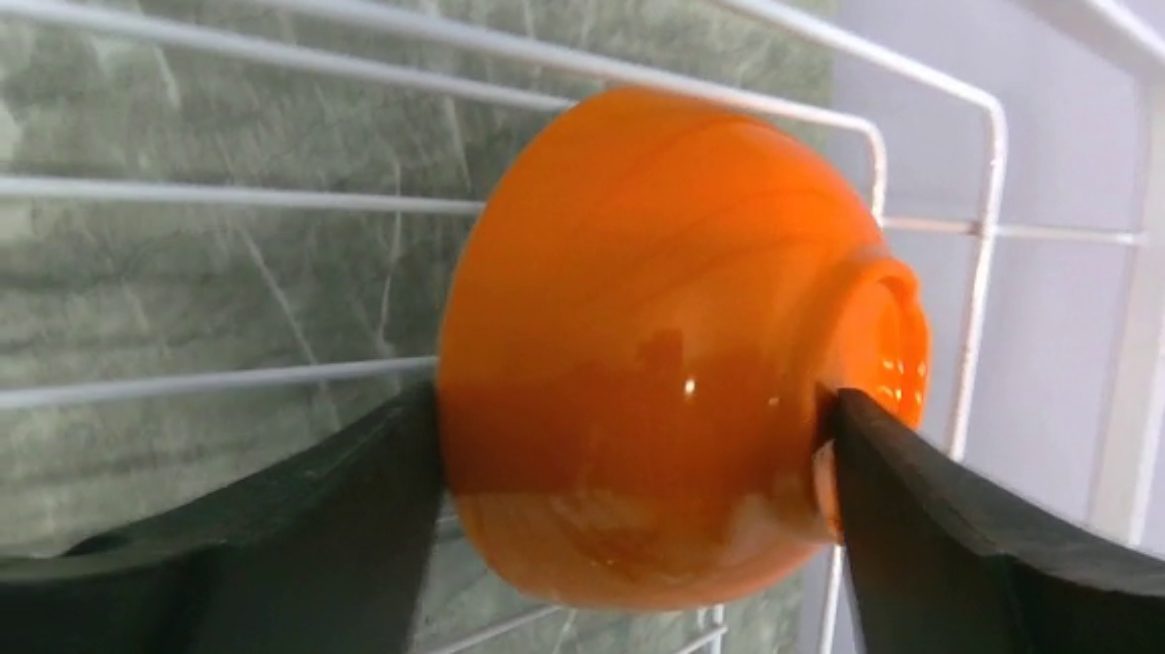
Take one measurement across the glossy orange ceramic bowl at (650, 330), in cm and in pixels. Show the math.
Real size: about 9.9 cm
Edge pixels: (513, 583), (812, 153)
Size in pixels = sqrt((812 - 513)^2 + (583 - 153)^2) = 524 px
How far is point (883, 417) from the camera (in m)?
0.126
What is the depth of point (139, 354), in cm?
13.5
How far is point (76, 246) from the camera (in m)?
0.126
